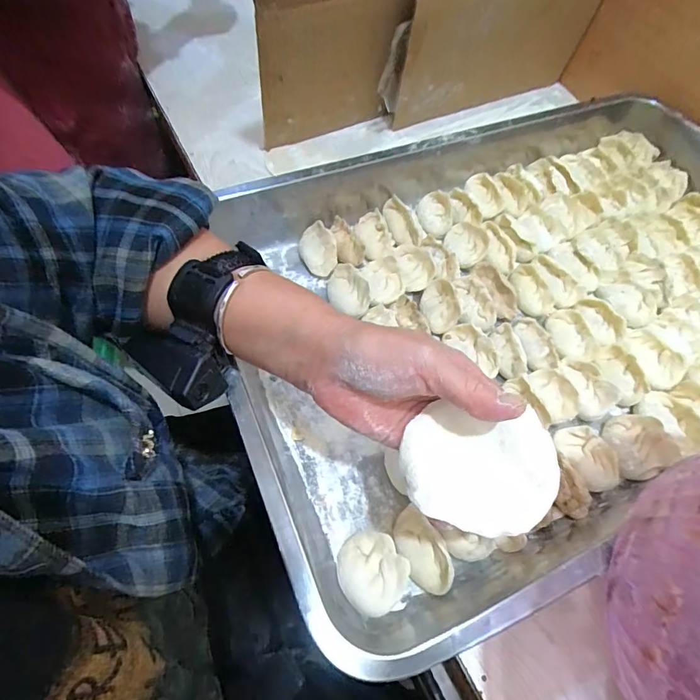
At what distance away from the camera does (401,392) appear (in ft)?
0.747

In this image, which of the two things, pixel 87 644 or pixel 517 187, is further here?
pixel 517 187

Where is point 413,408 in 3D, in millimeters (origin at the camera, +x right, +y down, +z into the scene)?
(39, 36, 260)

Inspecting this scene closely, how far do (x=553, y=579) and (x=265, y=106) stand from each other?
1.732ft

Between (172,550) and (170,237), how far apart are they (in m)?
0.186

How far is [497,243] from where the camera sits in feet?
1.468

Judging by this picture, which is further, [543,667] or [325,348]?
[543,667]

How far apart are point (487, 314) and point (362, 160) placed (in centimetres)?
19.8

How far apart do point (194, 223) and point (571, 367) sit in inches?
13.40

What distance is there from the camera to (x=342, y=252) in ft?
1.439

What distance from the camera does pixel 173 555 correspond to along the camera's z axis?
0.767 feet

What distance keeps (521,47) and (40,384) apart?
65.0 cm

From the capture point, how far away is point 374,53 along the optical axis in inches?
22.52

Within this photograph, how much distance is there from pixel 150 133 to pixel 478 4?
47.1 cm

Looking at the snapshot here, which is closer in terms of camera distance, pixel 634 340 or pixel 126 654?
pixel 126 654

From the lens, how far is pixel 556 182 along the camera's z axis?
0.491 meters

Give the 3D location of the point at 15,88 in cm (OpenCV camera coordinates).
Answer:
(-40.7, -31.8, 51.7)

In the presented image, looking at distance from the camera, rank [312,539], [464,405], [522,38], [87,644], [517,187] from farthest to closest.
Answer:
[522,38], [517,187], [312,539], [464,405], [87,644]

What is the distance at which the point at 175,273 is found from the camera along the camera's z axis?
278mm

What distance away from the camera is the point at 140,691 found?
182 mm

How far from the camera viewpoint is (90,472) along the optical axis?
194 mm

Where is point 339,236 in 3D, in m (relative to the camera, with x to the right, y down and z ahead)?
(-0.011, -0.117, 0.438)

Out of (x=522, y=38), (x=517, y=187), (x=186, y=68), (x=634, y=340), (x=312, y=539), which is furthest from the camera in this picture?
(x=186, y=68)
